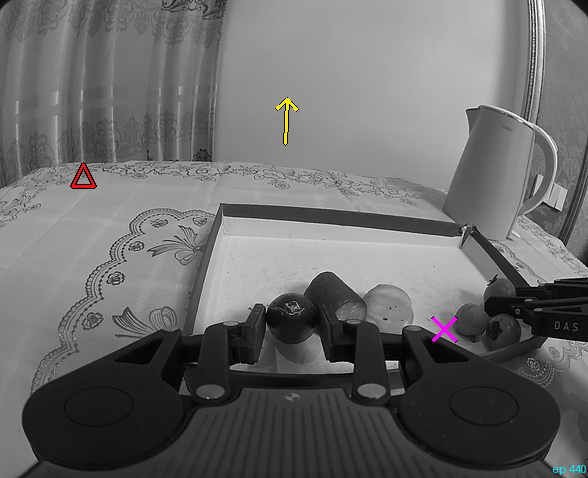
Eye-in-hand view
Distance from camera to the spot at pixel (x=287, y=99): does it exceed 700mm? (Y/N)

Y

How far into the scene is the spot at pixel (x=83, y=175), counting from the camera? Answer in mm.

Around 381mm.

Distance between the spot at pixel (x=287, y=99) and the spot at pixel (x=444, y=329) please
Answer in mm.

Close to 1069mm.

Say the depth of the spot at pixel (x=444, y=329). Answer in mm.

Somewhere near 201mm.

